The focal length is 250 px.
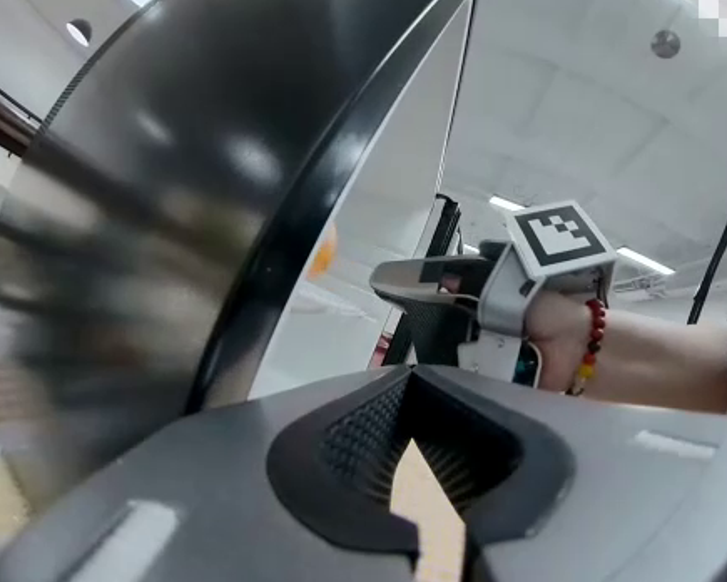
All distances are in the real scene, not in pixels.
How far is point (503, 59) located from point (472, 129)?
1.142 meters

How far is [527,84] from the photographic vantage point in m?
1.782

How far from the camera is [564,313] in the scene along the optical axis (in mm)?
137

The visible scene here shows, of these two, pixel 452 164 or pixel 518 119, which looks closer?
pixel 518 119

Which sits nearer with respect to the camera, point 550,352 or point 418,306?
point 550,352

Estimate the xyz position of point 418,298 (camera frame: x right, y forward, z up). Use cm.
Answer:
(4.2, 19.2, -0.6)

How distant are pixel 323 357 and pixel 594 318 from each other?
0.387 m

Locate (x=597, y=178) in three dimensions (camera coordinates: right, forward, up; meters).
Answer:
(3.176, 2.299, 1.461)

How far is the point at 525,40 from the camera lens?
1354 millimetres

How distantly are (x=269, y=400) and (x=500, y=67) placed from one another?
3.250 m

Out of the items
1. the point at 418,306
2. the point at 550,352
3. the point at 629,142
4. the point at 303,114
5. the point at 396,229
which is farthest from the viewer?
the point at 629,142

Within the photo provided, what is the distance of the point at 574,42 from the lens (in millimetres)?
1090

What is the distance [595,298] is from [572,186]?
413.7cm

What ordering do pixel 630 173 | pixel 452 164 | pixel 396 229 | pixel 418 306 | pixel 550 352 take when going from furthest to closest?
pixel 452 164 → pixel 630 173 → pixel 396 229 → pixel 418 306 → pixel 550 352

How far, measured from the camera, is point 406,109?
22.2 cm

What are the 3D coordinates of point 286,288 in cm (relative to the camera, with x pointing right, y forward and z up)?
(-2.3, 7.6, 0.0)

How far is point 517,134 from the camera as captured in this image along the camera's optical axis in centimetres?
247.1

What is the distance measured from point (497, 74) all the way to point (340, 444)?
129.80 inches

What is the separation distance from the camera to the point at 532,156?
2654 millimetres

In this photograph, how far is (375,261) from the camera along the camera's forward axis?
17.11 inches

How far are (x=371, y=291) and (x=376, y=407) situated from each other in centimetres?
34.3

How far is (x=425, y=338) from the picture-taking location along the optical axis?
198 millimetres

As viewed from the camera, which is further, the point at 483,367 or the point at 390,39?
the point at 483,367
